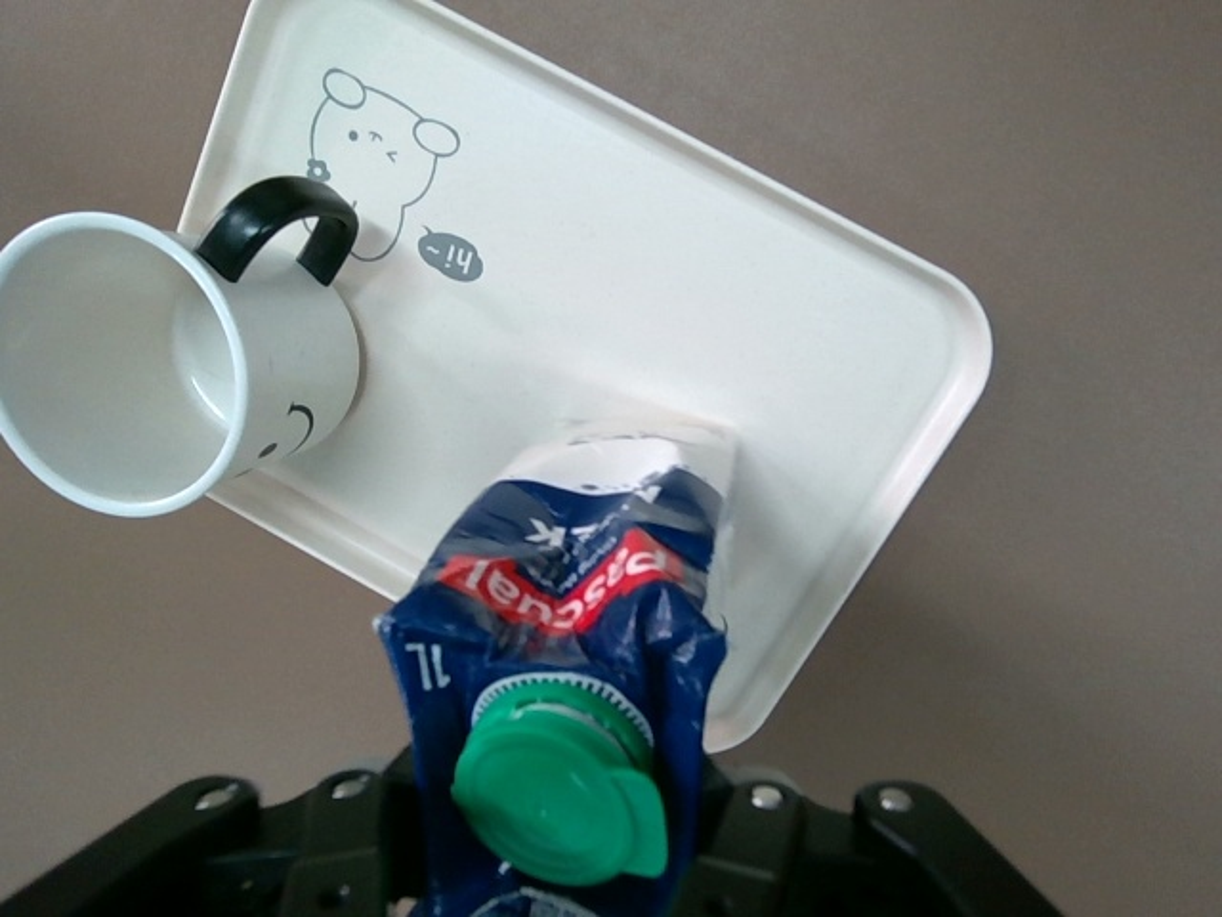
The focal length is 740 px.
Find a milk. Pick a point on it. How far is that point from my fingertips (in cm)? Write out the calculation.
Where the fingertips would meet: at (567, 730), depth: about 16.4 cm
Milk: at (571, 633), depth: about 12.3 cm
Forward = object depth - fingertip depth = 12.3 - 16.4 = -4.1 cm
Right of the fingertips: about 0.3 cm
Down from the fingertips: about -3.1 cm
Total distance = sqrt(forward^2 + right^2 + down^2) = sqrt((-4.1)^2 + 0.3^2 + (-3.1)^2) = 5.1 cm
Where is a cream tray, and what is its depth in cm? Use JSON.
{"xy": [762, 381], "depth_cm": 28.8}
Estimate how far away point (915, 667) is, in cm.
30.6
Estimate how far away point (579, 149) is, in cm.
27.9
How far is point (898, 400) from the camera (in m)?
0.281
